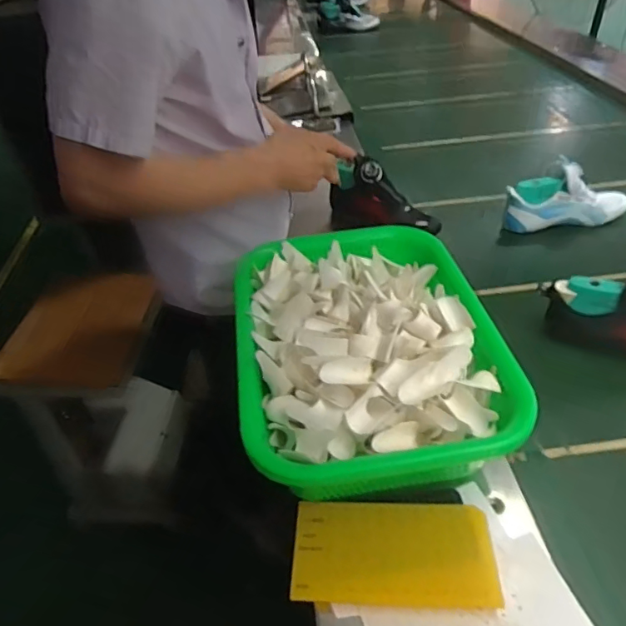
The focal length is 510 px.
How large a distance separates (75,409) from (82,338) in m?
0.193

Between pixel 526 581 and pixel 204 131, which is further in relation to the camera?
pixel 204 131

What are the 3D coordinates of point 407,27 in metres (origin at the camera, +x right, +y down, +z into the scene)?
(0.435, -1.317, 2.340)

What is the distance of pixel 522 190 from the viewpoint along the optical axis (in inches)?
37.39

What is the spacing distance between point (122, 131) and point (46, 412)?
32.10 inches

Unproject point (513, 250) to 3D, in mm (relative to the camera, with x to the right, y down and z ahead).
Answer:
(355, -110, 902)

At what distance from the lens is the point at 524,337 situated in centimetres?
76.3

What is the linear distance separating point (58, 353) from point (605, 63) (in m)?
2.331

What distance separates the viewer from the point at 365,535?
0.511 meters

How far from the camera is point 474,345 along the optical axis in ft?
1.927

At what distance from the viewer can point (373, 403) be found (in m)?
0.530

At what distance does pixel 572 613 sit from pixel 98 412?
3.634ft

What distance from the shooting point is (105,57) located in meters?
0.539

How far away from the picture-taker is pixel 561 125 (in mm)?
1384

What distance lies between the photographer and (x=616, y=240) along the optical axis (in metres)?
0.940

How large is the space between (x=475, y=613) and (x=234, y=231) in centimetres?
60.5

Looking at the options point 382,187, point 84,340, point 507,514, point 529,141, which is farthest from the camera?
point 529,141

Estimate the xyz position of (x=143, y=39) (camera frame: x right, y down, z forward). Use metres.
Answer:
(-0.182, -0.293, 0.545)

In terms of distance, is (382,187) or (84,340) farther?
(84,340)

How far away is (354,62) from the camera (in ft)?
7.620

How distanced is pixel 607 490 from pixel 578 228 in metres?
0.512

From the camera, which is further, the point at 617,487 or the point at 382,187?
the point at 382,187

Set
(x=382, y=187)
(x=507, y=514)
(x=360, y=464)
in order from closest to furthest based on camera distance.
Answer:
(x=360, y=464), (x=507, y=514), (x=382, y=187)
